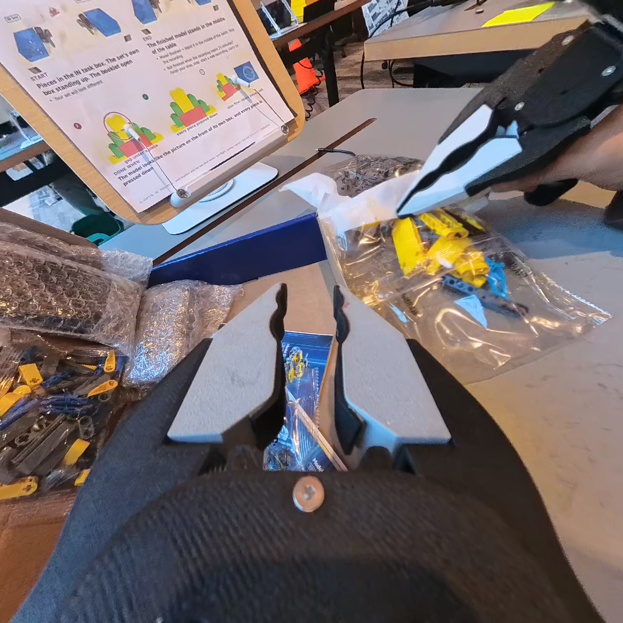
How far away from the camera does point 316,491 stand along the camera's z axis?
0.169ft

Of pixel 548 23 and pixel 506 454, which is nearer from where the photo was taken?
pixel 506 454

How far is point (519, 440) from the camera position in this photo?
0.17m

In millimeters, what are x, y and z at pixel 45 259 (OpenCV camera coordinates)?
(-218, -42, 214)

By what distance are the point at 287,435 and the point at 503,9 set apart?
817 mm

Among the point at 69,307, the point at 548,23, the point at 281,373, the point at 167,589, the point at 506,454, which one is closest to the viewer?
the point at 167,589

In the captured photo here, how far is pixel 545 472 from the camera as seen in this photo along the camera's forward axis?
154 millimetres

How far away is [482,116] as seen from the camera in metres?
0.21

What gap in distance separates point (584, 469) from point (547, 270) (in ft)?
0.53

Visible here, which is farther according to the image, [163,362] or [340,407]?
[163,362]

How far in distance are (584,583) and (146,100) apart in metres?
0.55

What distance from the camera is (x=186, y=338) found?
239 millimetres

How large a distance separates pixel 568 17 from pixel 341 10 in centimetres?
177.3

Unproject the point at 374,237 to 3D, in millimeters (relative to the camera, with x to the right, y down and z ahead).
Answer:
(65, -76, 270)

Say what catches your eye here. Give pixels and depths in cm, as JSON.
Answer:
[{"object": "instruction board", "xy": [135, 101], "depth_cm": 31.8}, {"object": "blue booklet", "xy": [303, 364], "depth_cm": 22.7}, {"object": "table", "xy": [556, 438], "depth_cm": 16.2}, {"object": "box", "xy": [242, 252], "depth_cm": 28.5}]

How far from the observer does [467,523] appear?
46 millimetres

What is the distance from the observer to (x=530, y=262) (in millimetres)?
241

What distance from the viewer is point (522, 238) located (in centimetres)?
26.3
